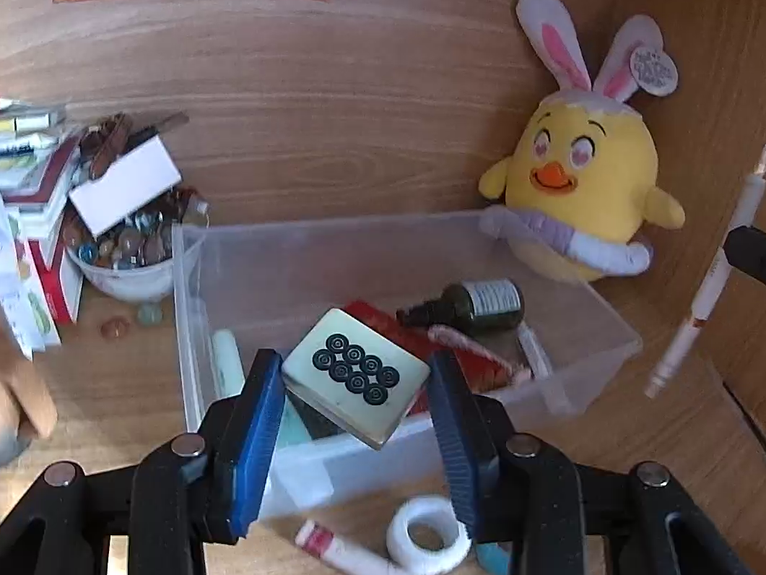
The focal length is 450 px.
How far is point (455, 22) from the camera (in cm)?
34.8
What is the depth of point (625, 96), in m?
0.344
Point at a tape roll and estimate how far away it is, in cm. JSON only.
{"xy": [425, 534], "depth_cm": 19.5}
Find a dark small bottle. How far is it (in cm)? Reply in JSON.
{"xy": [477, 303], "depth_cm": 29.4}
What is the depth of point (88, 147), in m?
0.265
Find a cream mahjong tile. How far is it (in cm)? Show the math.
Pixel: (356, 375)
Edge pixels: (299, 340), (408, 411)
Apparent span = sqrt((408 - 299)**2 + (411 - 340)**2) = 130 px
Real span ~ 3.6 cm
Depth = focal length * real span / apparent span = 450 * 3.6 / 130 = 12.5 cm
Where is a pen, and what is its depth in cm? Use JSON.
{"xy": [711, 280], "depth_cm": 16.1}
